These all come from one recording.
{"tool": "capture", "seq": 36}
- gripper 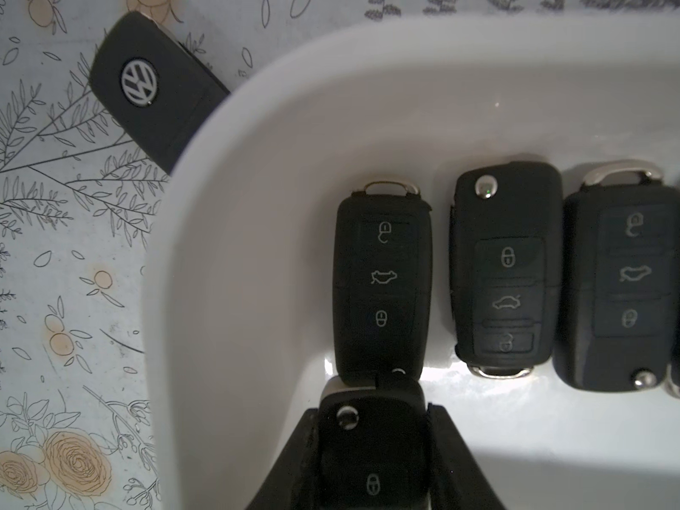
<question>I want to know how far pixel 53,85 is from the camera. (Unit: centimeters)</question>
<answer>12.6</answer>
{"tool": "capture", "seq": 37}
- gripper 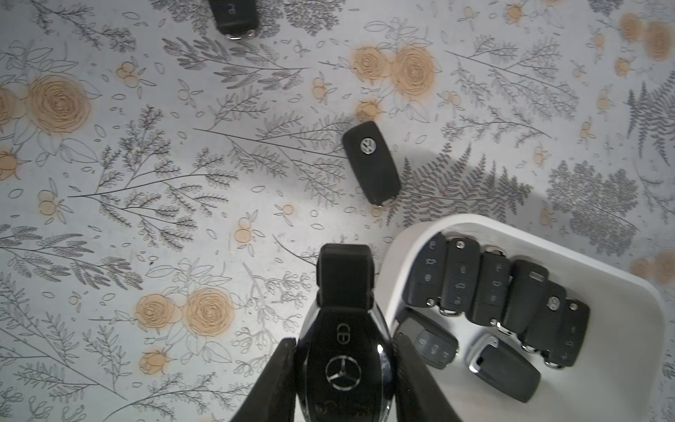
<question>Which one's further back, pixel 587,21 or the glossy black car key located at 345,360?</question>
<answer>pixel 587,21</answer>
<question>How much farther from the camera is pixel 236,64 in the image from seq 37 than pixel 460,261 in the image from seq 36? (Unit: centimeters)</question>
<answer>10.6</answer>
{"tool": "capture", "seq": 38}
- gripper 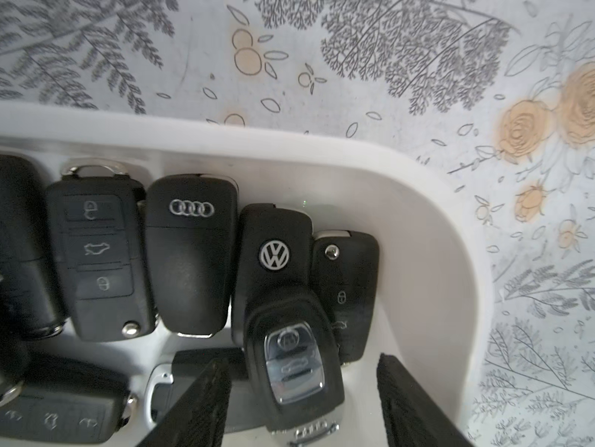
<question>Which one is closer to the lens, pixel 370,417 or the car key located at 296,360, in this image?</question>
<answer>car key located at 296,360</answer>
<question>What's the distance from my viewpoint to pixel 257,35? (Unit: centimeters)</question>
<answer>10.6</answer>
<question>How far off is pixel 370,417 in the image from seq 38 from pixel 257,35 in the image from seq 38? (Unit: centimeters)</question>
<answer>18.4</answer>
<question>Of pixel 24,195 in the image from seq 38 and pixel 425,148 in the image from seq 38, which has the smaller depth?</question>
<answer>pixel 24,195 in the image from seq 38</answer>
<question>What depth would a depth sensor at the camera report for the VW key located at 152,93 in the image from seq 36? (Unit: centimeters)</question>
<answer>10.0</answer>
